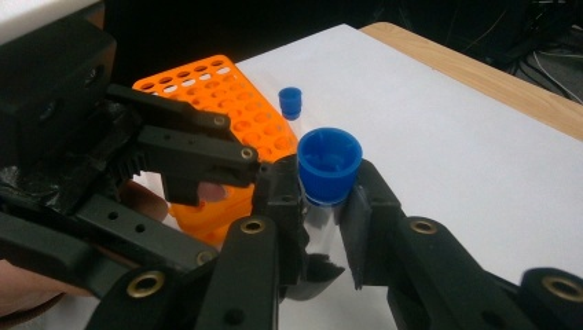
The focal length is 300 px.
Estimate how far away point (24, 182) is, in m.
0.099
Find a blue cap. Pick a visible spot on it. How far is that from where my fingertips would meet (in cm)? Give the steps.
Where the fingertips would meet: at (314, 182), depth ≈ 11.2 cm
Blue cap: at (290, 94), depth ≈ 20.6 cm
Forward = object depth - fingertip depth = 20.6 - 11.2 = 9.4 cm
Right of the fingertips ≈ -0.9 cm
Down from the fingertips ≈ -5.5 cm
Distance = √(forward² + right² + down²) = √(9.4² + (-0.9)² + (-5.5)²) = 10.9 cm
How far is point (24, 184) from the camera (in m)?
0.098
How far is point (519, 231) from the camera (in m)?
0.246
